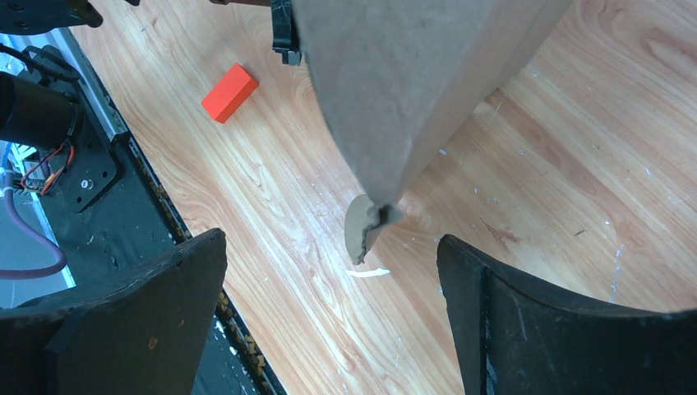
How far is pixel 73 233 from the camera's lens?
0.36m

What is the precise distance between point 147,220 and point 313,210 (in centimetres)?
17.1

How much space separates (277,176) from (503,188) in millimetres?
177

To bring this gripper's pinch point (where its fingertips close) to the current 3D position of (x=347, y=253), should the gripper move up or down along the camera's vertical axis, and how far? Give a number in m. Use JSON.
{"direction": "down", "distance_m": 0.027}

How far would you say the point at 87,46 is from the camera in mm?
392

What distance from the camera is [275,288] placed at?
288 mm

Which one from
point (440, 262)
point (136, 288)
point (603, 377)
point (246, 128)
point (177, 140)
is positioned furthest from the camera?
point (177, 140)

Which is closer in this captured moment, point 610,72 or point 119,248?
point 610,72

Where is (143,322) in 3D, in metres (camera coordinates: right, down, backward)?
(-0.050, 0.032, -0.087)

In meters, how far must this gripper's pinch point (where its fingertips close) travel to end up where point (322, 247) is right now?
0.13

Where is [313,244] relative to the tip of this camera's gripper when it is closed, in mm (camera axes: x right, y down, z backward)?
(-19, 21, -134)

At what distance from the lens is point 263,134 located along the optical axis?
0.31m

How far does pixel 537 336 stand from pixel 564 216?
19.5 cm

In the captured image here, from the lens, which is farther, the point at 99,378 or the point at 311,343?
the point at 311,343

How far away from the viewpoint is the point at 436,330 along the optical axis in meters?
0.25

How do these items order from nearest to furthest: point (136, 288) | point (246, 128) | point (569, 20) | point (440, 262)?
1. point (136, 288)
2. point (440, 262)
3. point (569, 20)
4. point (246, 128)

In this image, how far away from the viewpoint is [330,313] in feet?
0.89

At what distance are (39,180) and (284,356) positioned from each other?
0.34 metres

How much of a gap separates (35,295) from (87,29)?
0.972ft

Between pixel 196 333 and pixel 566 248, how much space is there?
0.23 metres

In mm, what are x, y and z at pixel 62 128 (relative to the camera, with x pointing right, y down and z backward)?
(-286, -67, -352)

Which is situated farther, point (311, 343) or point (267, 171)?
point (267, 171)

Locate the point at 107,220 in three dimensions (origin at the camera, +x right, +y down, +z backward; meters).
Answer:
(-0.237, 0.024, -0.348)

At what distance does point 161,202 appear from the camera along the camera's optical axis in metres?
0.34

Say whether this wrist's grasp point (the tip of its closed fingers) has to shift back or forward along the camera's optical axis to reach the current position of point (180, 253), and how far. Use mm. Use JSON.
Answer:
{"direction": "back", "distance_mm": 38}

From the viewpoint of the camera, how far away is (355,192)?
278 mm

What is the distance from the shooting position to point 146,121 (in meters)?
0.35
